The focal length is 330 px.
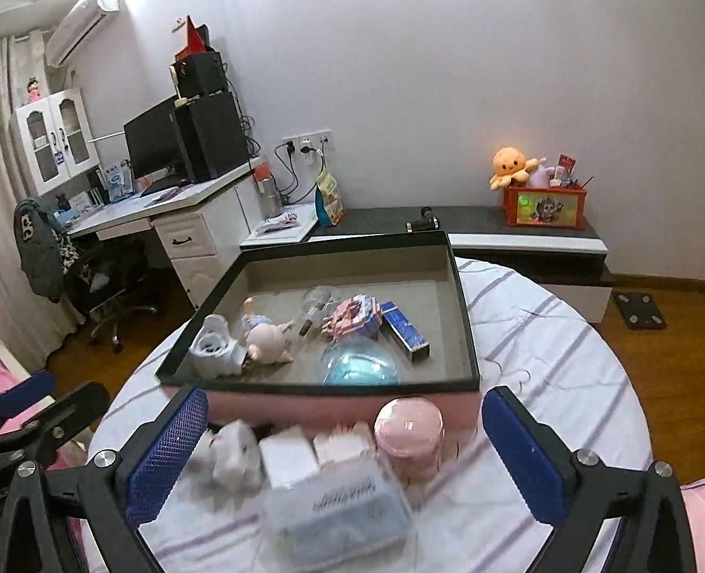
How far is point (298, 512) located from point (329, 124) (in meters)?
1.458

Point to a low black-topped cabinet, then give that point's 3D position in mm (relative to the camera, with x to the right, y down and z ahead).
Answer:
(525, 230), at (658, -217, 1111)

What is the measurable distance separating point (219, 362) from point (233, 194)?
118.4 cm

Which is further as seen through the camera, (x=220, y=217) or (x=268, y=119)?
(x=268, y=119)

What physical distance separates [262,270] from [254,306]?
0.189ft

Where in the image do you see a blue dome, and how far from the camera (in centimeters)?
(360, 365), 26.8 centimeters

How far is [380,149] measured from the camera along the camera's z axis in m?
1.345

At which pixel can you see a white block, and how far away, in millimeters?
[288, 458], 217 millimeters

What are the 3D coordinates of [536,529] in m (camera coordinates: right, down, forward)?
(0.124, 0.158, 0.146)

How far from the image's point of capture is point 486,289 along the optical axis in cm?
36.6

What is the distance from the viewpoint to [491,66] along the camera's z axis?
3.297 feet

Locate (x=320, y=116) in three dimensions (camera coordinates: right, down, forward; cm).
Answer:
(-13.9, -76.1, 132.7)

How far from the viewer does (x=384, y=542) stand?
0.151 meters

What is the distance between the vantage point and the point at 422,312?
0.355 m

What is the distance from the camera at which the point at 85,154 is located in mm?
1672

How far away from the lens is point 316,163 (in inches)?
56.78

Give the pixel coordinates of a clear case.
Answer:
[336, 514]

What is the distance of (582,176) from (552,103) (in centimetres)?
34.6

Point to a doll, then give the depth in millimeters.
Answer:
(265, 339), 309 millimeters

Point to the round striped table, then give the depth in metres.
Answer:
[552, 357], 0.264 metres

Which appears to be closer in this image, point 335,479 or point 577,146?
point 335,479

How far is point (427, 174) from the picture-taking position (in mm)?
1351
